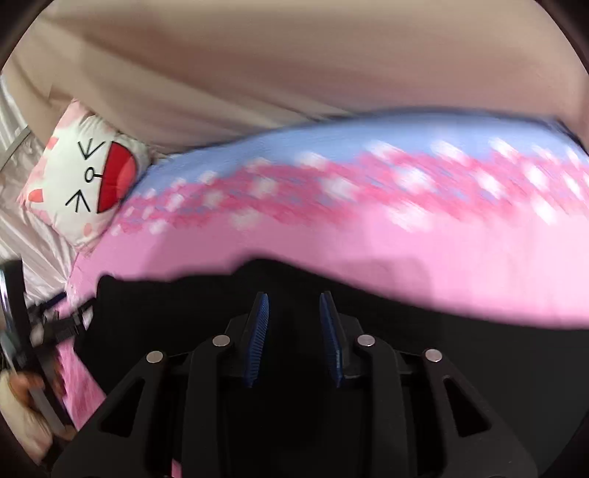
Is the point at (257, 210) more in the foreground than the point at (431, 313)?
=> no
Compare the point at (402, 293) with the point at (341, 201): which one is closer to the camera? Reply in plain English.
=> The closer one is the point at (402, 293).
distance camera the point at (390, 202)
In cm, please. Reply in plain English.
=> About 22.1 cm from the camera.
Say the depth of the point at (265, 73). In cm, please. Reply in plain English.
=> 23.2 cm from the camera.
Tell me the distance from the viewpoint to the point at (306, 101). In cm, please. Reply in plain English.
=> That's 28.3 cm.
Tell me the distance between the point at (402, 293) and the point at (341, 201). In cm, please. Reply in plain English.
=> ~12.2 cm
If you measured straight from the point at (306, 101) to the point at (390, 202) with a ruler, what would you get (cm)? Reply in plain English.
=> 19.1 cm
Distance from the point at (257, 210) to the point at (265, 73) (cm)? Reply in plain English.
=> The distance is about 18.3 cm.
